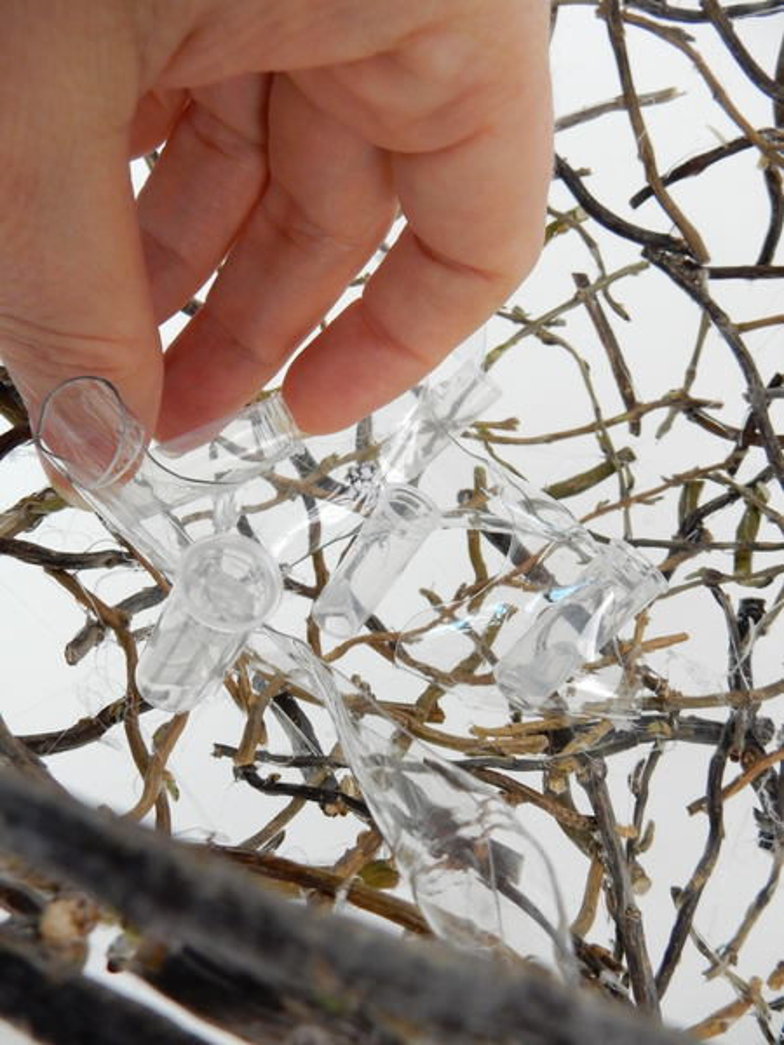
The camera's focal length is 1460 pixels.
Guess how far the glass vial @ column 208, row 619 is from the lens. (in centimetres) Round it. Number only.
21
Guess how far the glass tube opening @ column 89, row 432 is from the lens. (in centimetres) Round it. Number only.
25
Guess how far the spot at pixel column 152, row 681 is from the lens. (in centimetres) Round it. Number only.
24
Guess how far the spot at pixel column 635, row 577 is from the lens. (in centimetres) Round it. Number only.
27
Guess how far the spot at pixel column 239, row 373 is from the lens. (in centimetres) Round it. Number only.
33
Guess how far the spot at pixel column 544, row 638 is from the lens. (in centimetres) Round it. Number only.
27
